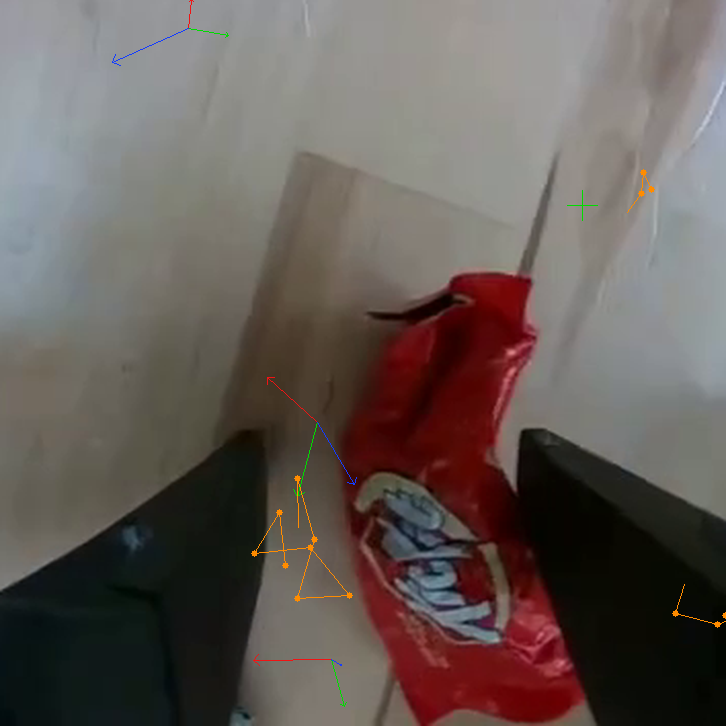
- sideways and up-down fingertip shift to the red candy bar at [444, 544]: Right 0.3 cm, down 0.2 cm
